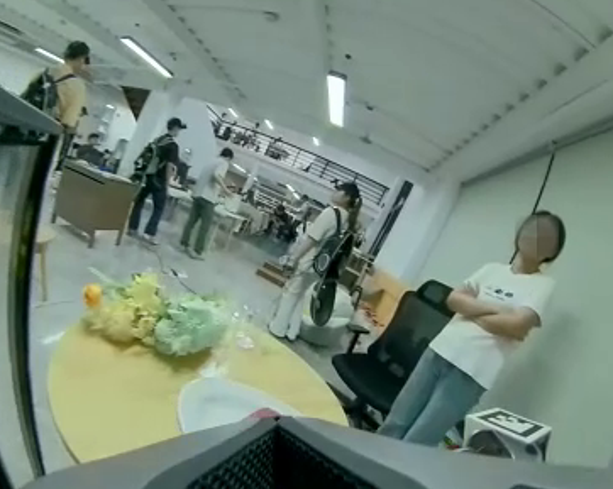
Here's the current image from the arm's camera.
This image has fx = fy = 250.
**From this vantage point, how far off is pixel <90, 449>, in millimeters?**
165 mm

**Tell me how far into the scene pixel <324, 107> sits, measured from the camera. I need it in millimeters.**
3794 mm

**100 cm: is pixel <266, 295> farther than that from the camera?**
yes

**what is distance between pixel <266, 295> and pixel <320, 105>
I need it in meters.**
2.905 m

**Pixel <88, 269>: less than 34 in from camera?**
no

